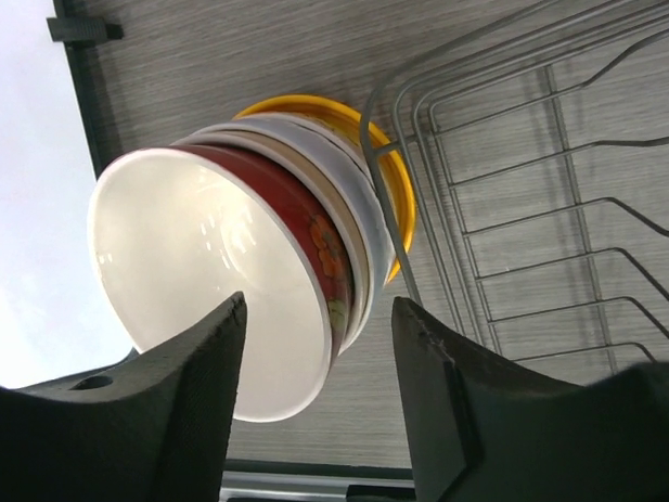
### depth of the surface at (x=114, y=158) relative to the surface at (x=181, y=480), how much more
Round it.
24 cm

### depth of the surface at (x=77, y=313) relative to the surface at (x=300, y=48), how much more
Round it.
4 cm

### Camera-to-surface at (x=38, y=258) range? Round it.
28 cm

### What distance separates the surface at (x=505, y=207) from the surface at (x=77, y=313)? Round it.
30 cm

